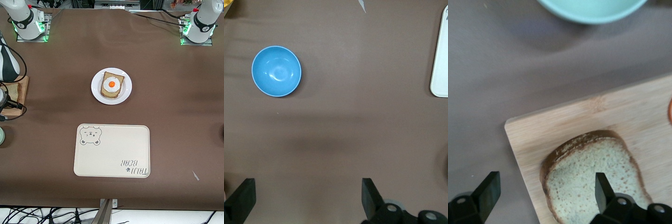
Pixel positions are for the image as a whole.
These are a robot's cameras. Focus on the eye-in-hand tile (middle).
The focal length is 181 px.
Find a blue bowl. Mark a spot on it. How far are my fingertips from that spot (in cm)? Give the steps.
Where the fingertips would meet: at (309, 182), depth ≈ 16.4 cm
Blue bowl: at (276, 71), depth ≈ 52.6 cm
Forward = object depth - fingertip depth = 52.6 - 16.4 = 36.2 cm
Right of the fingertips ≈ -11.9 cm
Down from the fingertips ≈ -18.7 cm
Straight-line distance = sqrt(forward^2 + right^2 + down^2) = sqrt(36.2^2 + (-11.9)^2 + (-18.7)^2) = 42.4 cm
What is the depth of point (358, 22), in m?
0.51
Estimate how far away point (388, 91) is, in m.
0.55
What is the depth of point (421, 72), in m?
0.54
